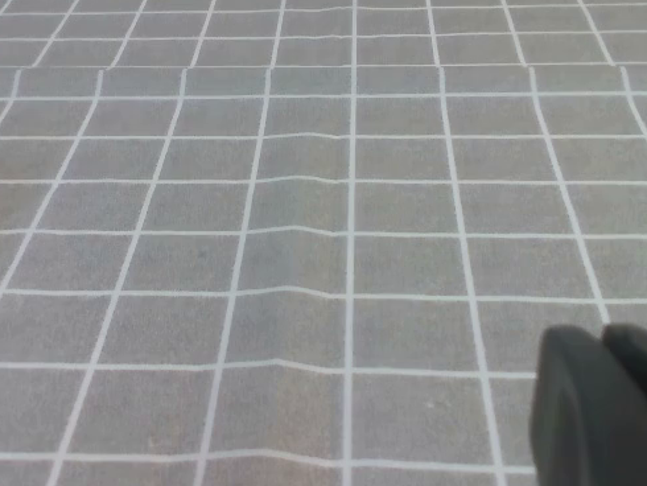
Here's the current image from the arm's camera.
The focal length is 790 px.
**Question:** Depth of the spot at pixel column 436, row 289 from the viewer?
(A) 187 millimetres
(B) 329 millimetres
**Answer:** (B) 329 millimetres

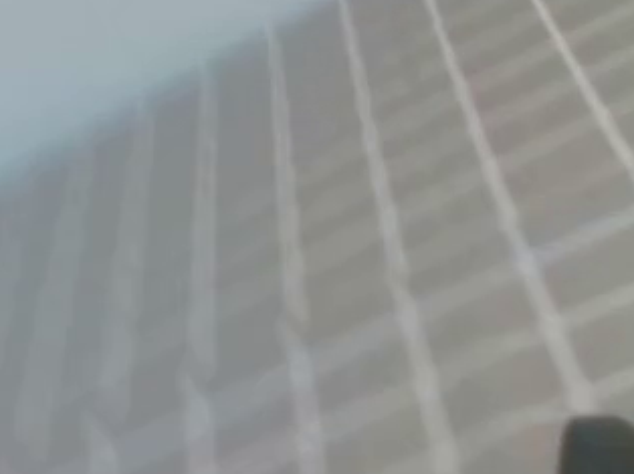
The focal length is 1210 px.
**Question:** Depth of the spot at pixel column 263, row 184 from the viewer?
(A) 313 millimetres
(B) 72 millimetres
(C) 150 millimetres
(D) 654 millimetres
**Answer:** (D) 654 millimetres

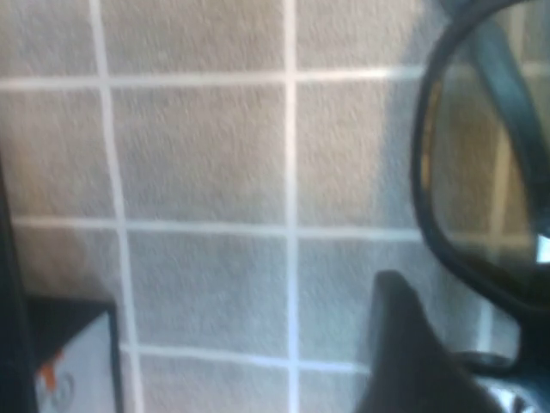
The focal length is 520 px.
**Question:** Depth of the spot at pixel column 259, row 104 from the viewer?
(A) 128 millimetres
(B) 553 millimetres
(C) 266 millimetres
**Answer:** (A) 128 millimetres

